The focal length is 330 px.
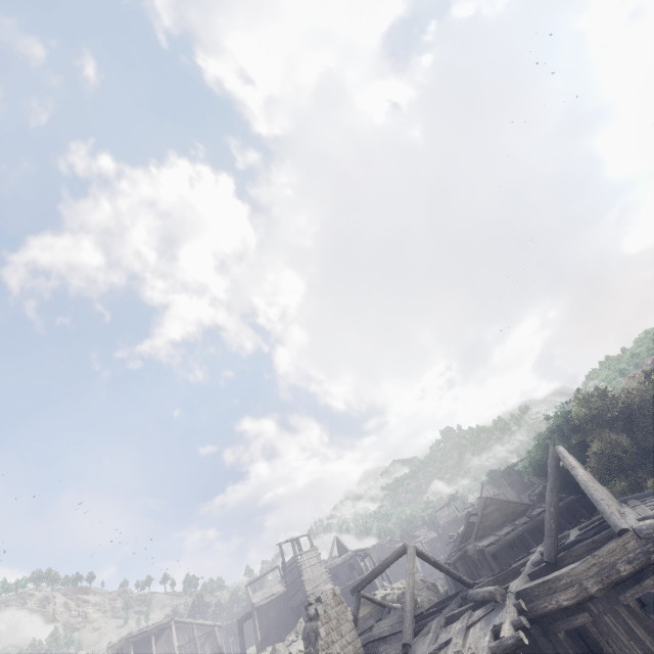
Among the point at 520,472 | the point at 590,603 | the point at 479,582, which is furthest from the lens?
the point at 520,472

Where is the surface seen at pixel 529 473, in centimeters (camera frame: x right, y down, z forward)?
(2865, 2071, 4619)

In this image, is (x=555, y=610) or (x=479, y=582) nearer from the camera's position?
(x=555, y=610)

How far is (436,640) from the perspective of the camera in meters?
11.9

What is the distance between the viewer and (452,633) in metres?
11.4

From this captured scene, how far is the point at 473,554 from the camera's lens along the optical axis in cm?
3575

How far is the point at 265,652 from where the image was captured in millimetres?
26656

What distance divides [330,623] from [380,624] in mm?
4602

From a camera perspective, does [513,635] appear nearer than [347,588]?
Yes

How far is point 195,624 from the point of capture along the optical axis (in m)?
43.2

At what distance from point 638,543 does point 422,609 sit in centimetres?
890

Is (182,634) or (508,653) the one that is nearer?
(508,653)

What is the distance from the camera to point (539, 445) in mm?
46719

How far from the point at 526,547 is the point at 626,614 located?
30.5 meters

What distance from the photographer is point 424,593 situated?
35.8 metres

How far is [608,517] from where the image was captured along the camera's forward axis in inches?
424

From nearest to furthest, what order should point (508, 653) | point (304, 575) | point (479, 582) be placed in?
point (508, 653), point (479, 582), point (304, 575)

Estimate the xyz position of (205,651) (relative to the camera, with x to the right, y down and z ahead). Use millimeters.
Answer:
(-15426, 41331, 41656)

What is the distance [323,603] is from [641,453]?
23.4m

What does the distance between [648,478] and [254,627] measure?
43276 mm

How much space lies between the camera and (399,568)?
239 feet

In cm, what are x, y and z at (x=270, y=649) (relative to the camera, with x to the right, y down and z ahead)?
(-470, 2673, 2711)

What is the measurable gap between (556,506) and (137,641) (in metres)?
50.7
